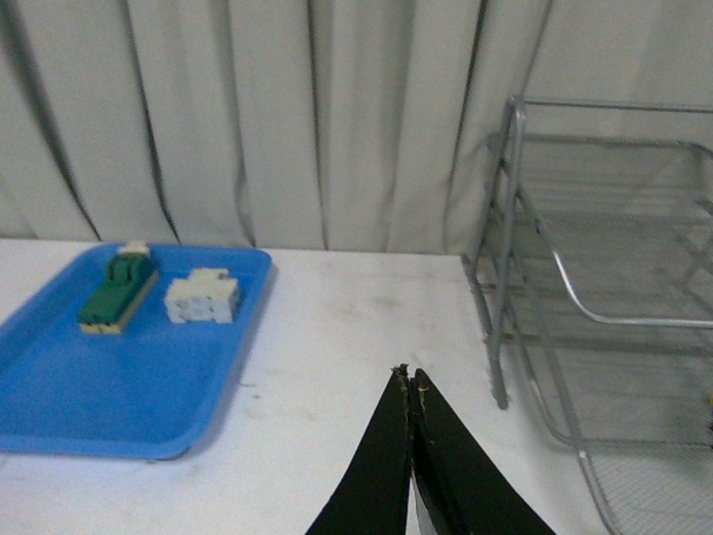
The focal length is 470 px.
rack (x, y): (506, 275)
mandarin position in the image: not found
